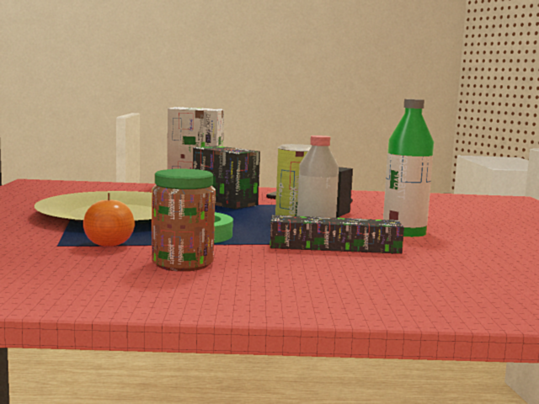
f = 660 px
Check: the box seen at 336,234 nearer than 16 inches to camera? No.
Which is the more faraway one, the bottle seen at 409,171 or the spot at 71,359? The more distant is the spot at 71,359.
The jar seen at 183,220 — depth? Looks like 30.2 inches.
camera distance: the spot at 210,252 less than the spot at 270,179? Yes.
